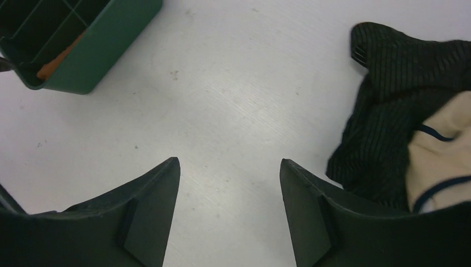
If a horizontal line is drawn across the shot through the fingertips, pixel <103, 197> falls below it.
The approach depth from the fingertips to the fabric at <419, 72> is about 13.2 cm.
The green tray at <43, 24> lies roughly 42.1 cm from the fingertips.
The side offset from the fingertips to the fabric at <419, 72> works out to 20.3 cm right.
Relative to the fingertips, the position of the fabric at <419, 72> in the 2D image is higher.
